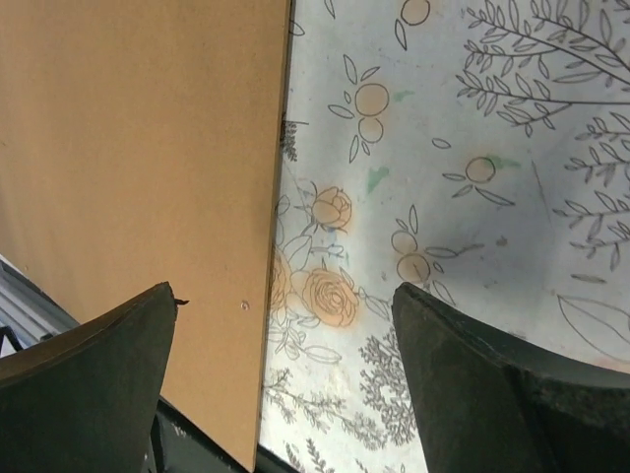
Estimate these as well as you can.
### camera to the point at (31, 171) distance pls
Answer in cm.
32.7

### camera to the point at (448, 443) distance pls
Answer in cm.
10.2

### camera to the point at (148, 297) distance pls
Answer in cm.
12.3

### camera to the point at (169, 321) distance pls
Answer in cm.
13.8

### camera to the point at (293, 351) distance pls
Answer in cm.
20.6

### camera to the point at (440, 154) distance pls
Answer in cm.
13.8

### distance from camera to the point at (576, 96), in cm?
11.4

